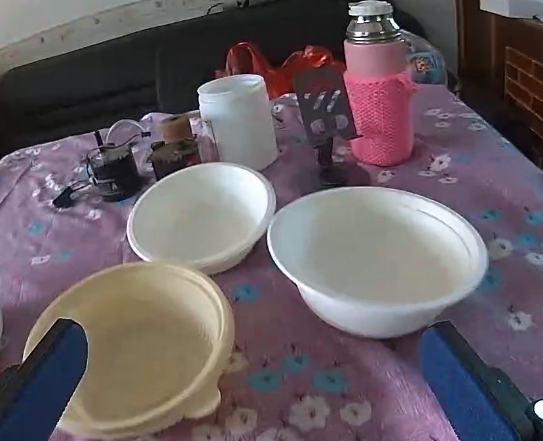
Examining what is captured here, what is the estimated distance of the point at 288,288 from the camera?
1.043 feet

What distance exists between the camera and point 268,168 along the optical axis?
1.611 ft

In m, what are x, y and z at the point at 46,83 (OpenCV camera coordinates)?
(-0.937, -0.569, 1.422)

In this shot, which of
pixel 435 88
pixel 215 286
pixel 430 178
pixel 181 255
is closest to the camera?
pixel 215 286

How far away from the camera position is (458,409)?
7.9cm

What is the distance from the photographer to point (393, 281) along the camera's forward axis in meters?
0.298

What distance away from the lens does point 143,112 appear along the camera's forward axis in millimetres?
1464

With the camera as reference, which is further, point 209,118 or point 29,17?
point 29,17

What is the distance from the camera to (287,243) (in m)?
0.286

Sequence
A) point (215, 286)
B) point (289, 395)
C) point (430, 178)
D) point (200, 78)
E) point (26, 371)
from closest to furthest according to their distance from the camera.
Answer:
1. point (26, 371)
2. point (289, 395)
3. point (215, 286)
4. point (430, 178)
5. point (200, 78)

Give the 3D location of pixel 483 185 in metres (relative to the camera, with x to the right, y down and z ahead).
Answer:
(0.219, -0.034, 0.374)

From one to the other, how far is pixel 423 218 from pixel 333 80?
0.184 m

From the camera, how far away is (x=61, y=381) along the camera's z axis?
0.283 ft

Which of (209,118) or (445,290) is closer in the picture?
(445,290)

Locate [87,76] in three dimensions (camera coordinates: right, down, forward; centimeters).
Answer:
(-73.9, -57.9, 142.4)

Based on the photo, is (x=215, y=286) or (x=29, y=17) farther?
(x=29, y=17)

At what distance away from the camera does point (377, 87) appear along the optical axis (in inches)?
15.78

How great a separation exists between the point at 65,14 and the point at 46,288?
5.459 feet

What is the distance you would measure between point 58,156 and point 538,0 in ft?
4.490

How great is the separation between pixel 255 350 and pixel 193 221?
163 mm

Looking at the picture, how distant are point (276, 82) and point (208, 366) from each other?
1.083 metres

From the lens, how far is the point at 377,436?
0.671ft

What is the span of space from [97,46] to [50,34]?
318 millimetres
